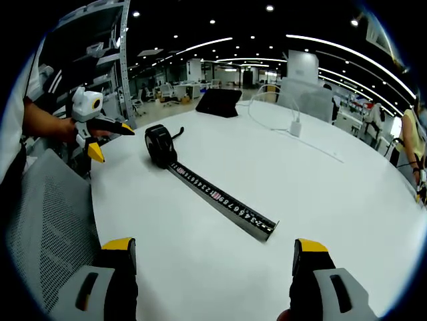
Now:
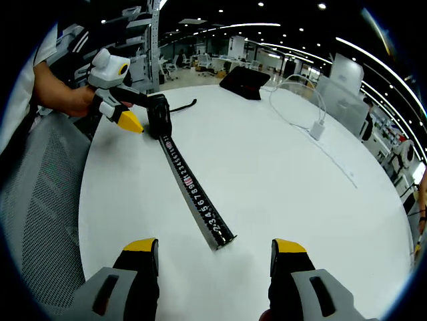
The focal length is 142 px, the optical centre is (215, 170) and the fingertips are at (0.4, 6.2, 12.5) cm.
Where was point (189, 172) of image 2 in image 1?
[213, 188]
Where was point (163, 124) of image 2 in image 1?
[167, 154]
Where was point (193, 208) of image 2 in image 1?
[231, 216]
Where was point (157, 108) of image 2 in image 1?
[160, 137]
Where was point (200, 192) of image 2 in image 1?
[231, 201]
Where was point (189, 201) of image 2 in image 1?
[225, 211]
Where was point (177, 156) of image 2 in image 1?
[195, 178]
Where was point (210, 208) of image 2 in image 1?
[247, 211]
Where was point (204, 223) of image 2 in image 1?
[246, 224]
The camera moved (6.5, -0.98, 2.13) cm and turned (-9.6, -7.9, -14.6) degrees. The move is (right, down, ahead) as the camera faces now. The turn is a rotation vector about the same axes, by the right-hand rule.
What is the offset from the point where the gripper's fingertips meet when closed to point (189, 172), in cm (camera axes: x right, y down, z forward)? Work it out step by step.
Match in image 1: (213, 188)
Lens distortion: small
Corrected for the turn = (213, 188) rotated by (9.6, 7.9, 14.6) degrees = (231, 166)
Disparity in x = 231 - 189 = 42 px
Pixels from centre = 231 - 215 = 16 px
Depth = (focal length * move right - pixels from centre * move ahead) / disparity = (142 * 6.5 - 16 * 2.13) / 42 = (923 - 34.08) / 42 = 888.92 / 42 = 21.2 cm
Right of the camera = (x - centre x) * depth / focal length = (189 - 215) * 21.2 / 142 = -3.9 cm
Down from the camera = (y - centre y) * depth / focal length = (172 - 170) * 21.2 / 142 = 0.3 cm
From the fingertips = (right, down, depth) - fingertips = (-3.9, 0.3, 21.2) - (0.4, 6.2, 12.5) = (-4.3, -5.9, 8.7) cm
Would the fingertips close on that exact spot? no
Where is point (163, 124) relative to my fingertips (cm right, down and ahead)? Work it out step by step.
Match in image 1: (167, 154)
Lens distortion: too large to triangulate
Depth by eye ≈ 26.2 cm
Right of the camera ≈ -10.6 cm
Down from the camera ≈ -9.2 cm
From the fingertips = (right, down, depth) - fingertips = (-10.6, -9.2, 26.2) - (0.4, 6.2, 12.5) = (-11.0, -15.4, 13.7) cm
Would the fingertips close on that exact spot? no
